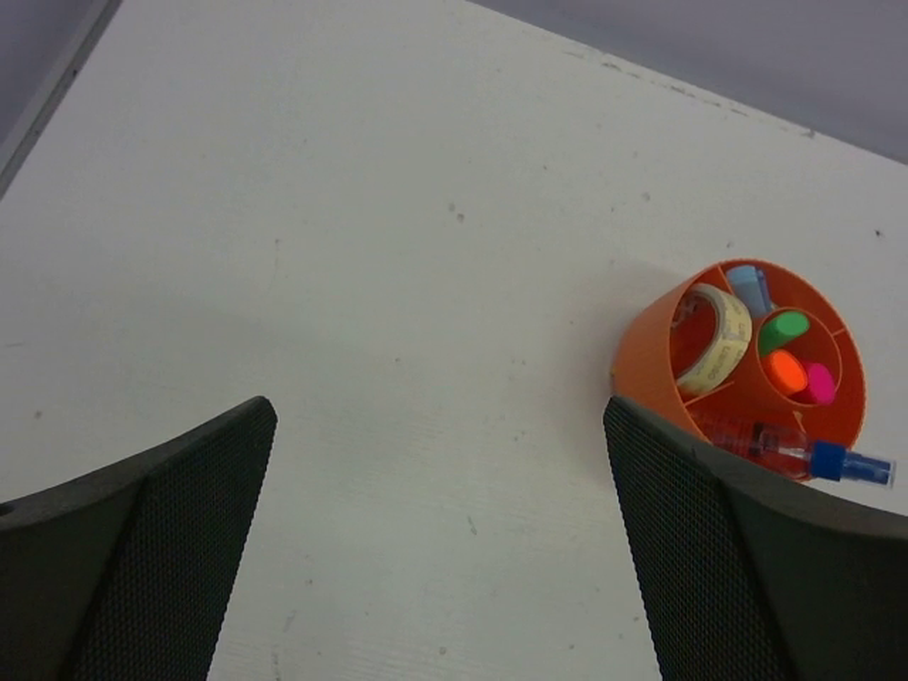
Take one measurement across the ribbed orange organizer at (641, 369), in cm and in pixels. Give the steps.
True size ≈ 15.9 cm
Edges: (620, 344), (858, 356)
Size in the image = sqrt((858 - 620)^2 + (356 - 344)^2) = 238 px
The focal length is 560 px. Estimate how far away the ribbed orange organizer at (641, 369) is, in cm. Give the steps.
Depth = focal length * true size / size in the image = 560 * 15.9 / 238 = 37.4 cm
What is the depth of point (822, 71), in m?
0.56
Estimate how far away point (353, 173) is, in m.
0.44
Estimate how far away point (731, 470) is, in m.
0.10
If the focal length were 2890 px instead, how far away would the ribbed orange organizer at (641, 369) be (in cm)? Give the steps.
Depth = focal length * true size / size in the image = 2890 * 15.9 / 238 = 193.1 cm
